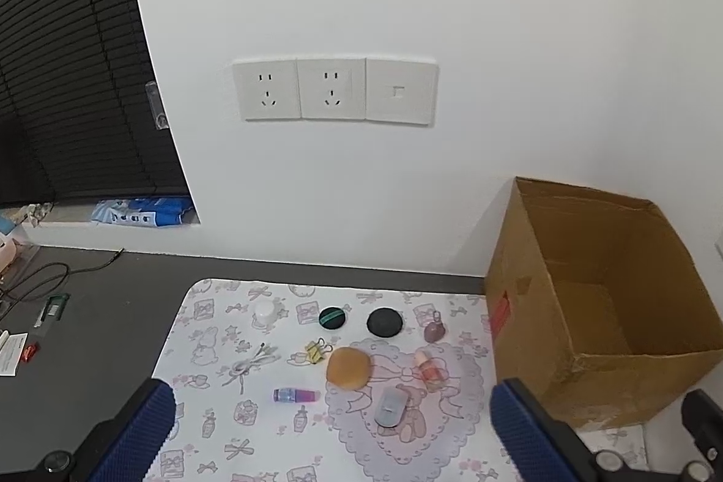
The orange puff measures 6.4 cm across.
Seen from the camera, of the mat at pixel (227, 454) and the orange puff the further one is the orange puff.
